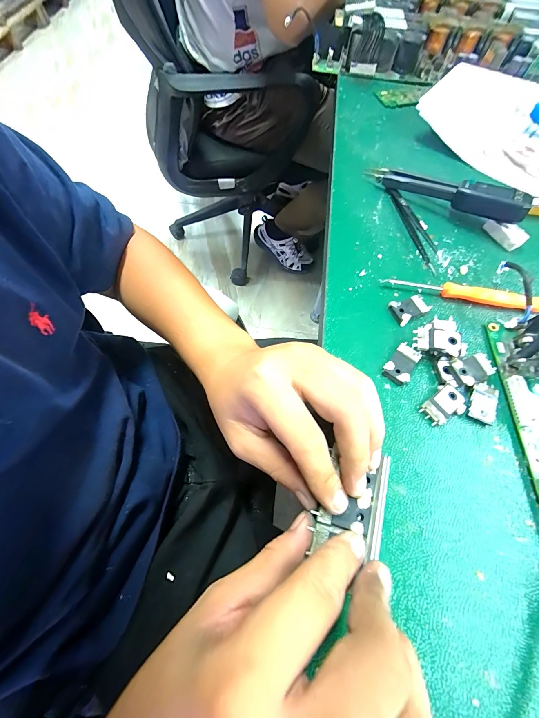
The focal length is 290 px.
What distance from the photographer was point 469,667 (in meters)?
0.143

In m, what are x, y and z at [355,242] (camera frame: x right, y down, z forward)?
(0.075, -0.103, 0.257)

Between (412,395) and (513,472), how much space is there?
0.241 feet

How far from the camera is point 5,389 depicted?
189 millimetres

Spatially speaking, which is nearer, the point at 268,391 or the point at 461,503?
the point at 268,391

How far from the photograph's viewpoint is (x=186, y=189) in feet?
2.732

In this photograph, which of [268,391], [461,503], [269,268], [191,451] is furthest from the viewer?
[269,268]

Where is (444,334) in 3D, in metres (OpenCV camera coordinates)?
(0.123, -0.017, 0.205)

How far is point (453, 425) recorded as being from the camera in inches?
7.57

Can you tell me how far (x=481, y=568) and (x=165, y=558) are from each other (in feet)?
0.953

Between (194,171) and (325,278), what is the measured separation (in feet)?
2.527

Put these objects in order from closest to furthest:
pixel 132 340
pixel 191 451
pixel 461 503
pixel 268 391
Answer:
1. pixel 268 391
2. pixel 461 503
3. pixel 191 451
4. pixel 132 340

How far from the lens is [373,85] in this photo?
38.3 cm

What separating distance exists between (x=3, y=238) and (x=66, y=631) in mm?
331

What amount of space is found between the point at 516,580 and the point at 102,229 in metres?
0.405

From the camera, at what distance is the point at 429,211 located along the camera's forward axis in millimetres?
285

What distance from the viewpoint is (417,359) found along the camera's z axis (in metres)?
0.208

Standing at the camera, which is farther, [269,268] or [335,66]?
[269,268]

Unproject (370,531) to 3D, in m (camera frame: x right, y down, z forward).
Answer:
(0.052, 0.090, 0.152)

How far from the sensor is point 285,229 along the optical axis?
42.17 inches

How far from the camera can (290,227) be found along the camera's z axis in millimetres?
1029

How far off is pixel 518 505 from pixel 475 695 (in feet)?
0.314
